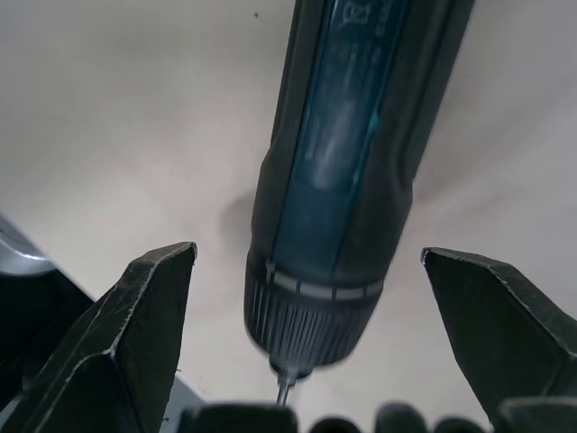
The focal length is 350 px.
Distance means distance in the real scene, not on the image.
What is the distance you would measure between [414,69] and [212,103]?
0.199 feet

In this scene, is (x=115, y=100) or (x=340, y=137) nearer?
(x=340, y=137)

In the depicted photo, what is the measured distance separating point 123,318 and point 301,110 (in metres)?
0.05

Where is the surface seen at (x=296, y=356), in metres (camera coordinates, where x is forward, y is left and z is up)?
(0.093, -0.002, -0.037)

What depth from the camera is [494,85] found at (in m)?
0.09

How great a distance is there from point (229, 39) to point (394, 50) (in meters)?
0.05

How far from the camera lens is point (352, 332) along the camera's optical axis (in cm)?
9.2

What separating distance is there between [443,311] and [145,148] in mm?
101

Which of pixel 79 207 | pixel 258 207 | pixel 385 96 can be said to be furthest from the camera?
pixel 79 207

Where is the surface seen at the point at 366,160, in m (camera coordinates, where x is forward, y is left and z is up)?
(0.072, -0.016, 0.011)

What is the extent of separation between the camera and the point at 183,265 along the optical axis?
95 mm

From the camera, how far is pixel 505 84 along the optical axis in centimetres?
9.0

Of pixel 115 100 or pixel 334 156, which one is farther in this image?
pixel 115 100

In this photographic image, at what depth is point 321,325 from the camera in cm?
8.8

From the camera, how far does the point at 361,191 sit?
2.93 inches

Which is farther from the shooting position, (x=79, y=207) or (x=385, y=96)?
(x=79, y=207)

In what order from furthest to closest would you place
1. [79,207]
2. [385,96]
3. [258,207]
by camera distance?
1. [79,207]
2. [258,207]
3. [385,96]

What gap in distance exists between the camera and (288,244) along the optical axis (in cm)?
8.2

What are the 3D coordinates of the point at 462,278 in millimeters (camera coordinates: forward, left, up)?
(85, -42, -15)

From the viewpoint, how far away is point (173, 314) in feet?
0.28

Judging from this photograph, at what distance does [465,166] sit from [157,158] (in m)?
0.10

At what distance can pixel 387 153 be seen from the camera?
0.07 metres

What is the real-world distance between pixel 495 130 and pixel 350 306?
0.204 feet
